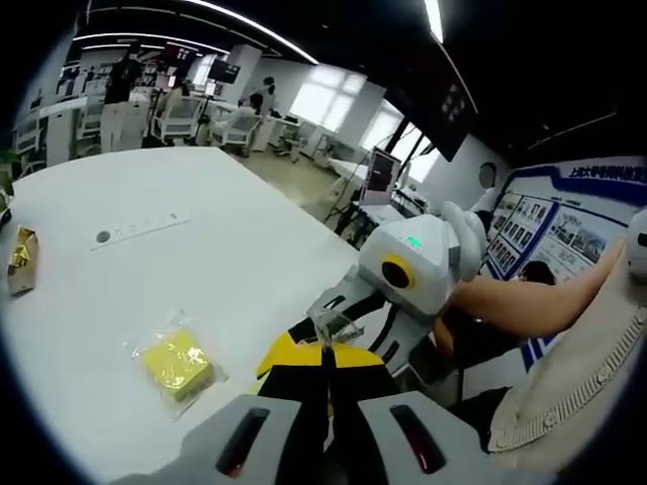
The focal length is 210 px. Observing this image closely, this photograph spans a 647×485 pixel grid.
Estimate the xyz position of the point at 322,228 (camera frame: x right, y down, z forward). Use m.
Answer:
(-0.017, -0.051, 0.780)

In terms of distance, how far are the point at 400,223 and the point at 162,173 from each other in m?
0.814

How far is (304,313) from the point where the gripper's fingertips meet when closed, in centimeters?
32.9

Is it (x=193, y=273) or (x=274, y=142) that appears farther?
(x=274, y=142)

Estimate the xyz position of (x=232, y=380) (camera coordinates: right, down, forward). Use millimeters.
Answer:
(-146, 209, 253)

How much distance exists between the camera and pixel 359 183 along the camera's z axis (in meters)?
2.056

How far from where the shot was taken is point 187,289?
336mm

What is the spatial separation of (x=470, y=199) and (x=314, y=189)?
313.0 cm

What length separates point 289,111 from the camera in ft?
15.766

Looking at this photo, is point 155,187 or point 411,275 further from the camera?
point 155,187

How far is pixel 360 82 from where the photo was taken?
400.0cm

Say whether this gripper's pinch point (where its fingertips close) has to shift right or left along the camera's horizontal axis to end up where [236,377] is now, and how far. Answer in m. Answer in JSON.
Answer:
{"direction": "left", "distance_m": 0.139}

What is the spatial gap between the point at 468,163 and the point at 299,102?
427.8 cm

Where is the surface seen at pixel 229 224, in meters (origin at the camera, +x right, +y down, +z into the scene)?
(-0.271, -0.050, 0.550)

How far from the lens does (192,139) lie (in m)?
2.500

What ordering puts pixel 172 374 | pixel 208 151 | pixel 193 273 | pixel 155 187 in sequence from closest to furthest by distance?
pixel 172 374 < pixel 193 273 < pixel 155 187 < pixel 208 151

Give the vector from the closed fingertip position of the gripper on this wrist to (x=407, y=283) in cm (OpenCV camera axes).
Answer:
(5.3, -2.5, 0.3)

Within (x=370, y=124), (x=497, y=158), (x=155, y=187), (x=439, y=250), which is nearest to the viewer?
(x=439, y=250)

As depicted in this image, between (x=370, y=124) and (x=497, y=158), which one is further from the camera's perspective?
(x=370, y=124)

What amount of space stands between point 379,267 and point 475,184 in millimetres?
4631

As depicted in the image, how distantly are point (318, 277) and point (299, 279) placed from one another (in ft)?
0.196

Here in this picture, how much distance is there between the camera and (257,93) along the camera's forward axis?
2288 mm

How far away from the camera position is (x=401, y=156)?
416.2cm

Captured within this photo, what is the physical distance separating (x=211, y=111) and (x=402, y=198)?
3.280 meters

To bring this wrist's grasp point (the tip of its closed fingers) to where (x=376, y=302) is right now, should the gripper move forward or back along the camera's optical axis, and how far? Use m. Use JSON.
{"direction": "forward", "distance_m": 0.051}

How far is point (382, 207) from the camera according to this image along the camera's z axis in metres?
0.975

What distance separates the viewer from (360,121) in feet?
14.124
